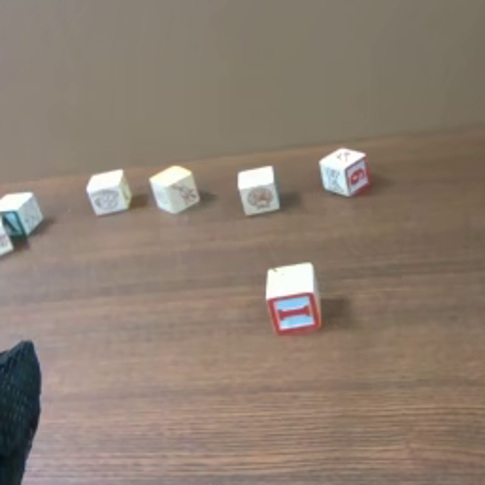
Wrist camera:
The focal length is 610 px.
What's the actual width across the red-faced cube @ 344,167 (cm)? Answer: 3.9cm
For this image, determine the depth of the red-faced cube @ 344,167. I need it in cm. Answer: 51.8cm
